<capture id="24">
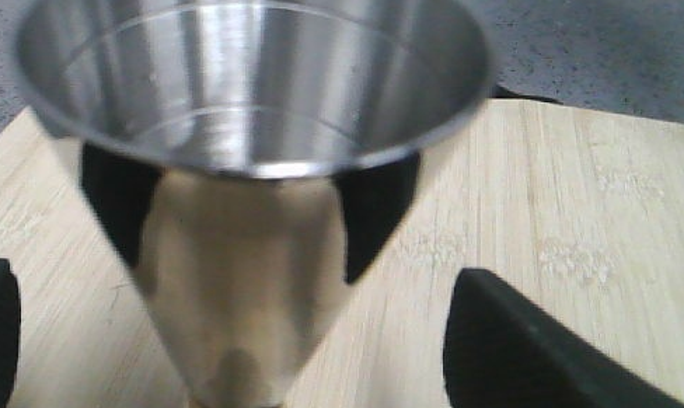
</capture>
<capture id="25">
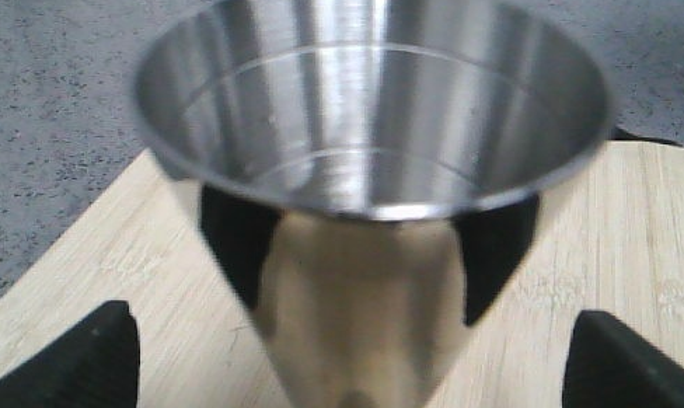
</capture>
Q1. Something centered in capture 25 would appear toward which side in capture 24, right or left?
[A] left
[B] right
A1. A

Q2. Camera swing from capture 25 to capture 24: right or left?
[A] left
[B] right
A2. B

